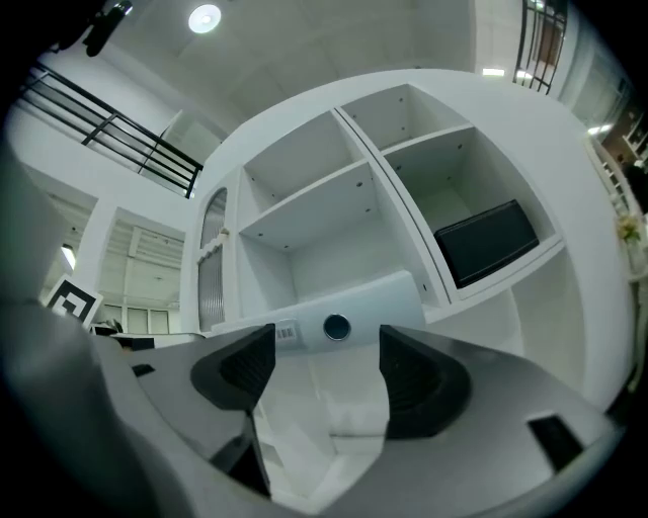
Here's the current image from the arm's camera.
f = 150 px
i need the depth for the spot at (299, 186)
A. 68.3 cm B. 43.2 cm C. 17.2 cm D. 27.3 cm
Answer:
A
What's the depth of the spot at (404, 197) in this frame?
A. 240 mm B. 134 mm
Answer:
A
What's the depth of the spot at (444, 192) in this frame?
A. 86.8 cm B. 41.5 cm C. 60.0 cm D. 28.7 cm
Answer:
B
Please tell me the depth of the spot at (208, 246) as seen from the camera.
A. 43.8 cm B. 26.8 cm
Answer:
A
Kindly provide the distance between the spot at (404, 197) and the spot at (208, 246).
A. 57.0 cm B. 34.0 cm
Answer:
A
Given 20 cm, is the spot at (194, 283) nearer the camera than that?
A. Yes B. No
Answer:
B
